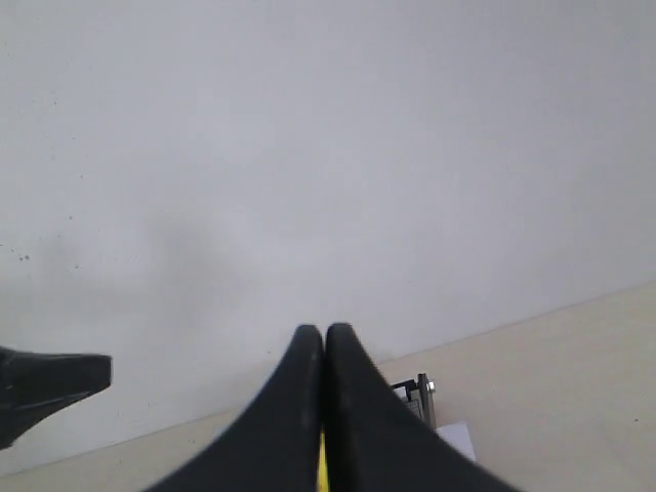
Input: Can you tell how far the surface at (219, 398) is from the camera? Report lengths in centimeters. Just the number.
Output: 76.6
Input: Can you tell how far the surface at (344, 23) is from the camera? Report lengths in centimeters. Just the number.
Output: 59.5
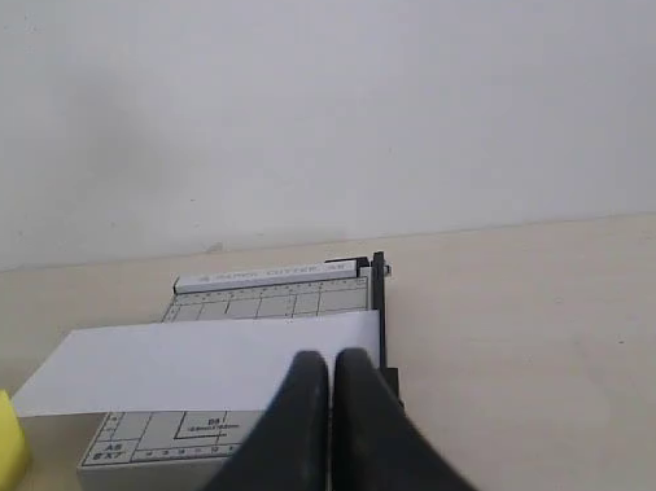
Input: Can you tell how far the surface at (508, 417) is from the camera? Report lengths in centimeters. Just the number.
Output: 43.0
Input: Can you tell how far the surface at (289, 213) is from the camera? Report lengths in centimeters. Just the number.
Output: 71.2
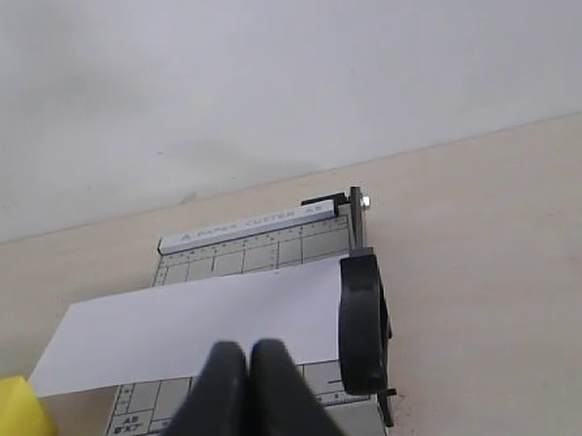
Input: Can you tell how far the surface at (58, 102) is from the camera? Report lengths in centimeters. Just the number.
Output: 67.7
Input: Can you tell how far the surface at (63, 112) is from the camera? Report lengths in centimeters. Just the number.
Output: 68.4
